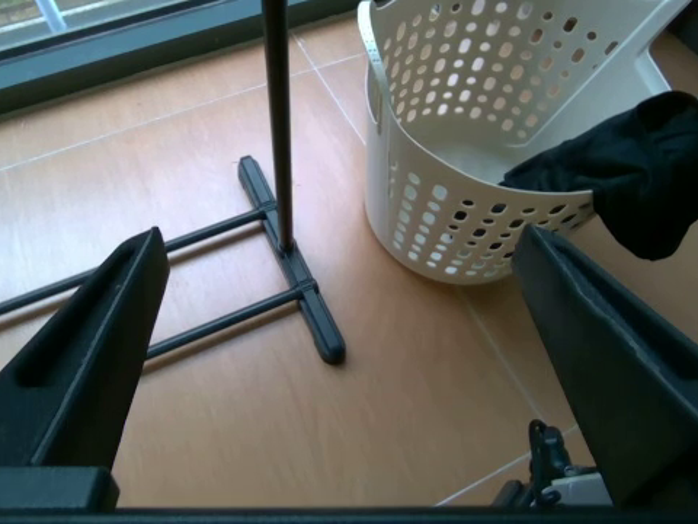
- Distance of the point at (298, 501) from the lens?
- 62.8 centimetres
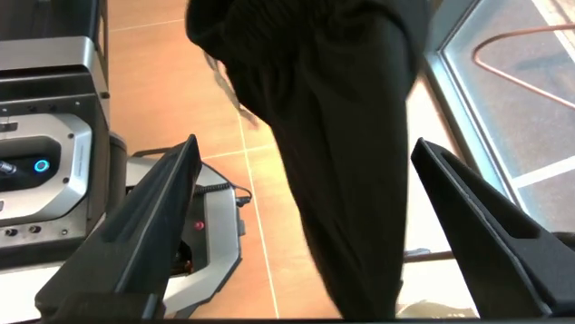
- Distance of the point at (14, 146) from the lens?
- 36.6 centimetres
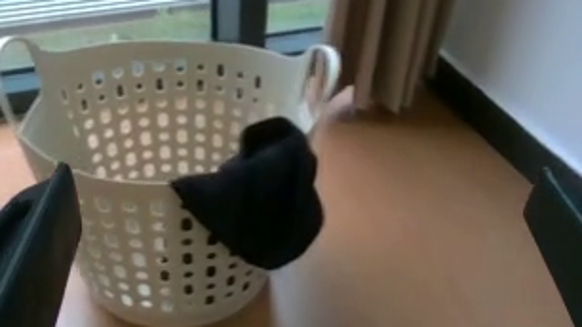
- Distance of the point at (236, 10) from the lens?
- 135.3 centimetres
